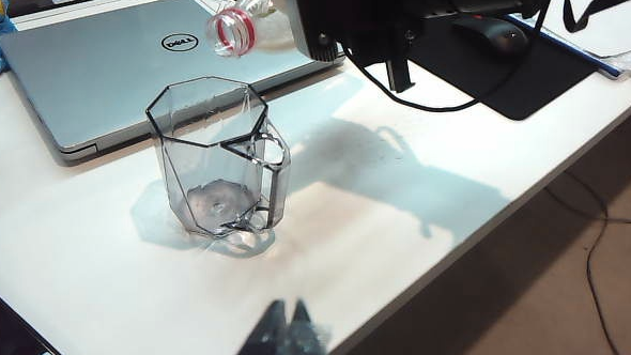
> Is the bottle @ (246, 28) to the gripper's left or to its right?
Left, judging by the image.
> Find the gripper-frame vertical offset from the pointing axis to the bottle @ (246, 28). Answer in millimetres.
You'd move 26 mm down.
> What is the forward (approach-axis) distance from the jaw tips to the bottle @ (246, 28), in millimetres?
265 mm.
